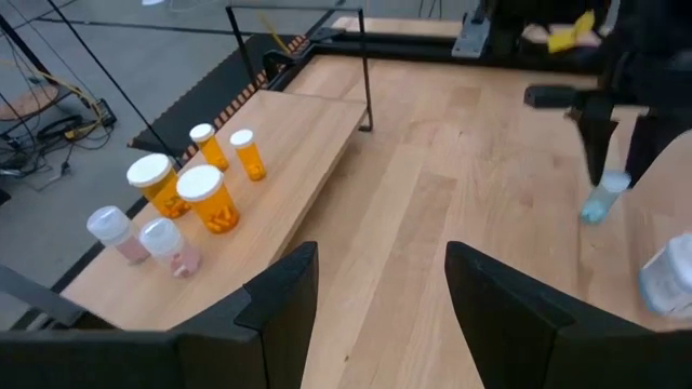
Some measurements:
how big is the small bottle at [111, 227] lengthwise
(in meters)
The longest measurement of the small bottle at [111, 227] is around 0.067 m.
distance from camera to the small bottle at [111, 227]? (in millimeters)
The small bottle at [111, 227] has a depth from the camera of 339 mm.
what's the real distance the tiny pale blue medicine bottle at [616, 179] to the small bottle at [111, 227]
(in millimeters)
distance from the tiny pale blue medicine bottle at [616, 179] to the small bottle at [111, 227] is roughly 497 mm
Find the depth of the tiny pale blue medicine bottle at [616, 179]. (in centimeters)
In camera coordinates, the tiny pale blue medicine bottle at [616, 179] has a depth of 34.0 cm.
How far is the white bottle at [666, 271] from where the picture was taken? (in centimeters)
From the lens, the white bottle at [666, 271] is about 29.6 cm away.
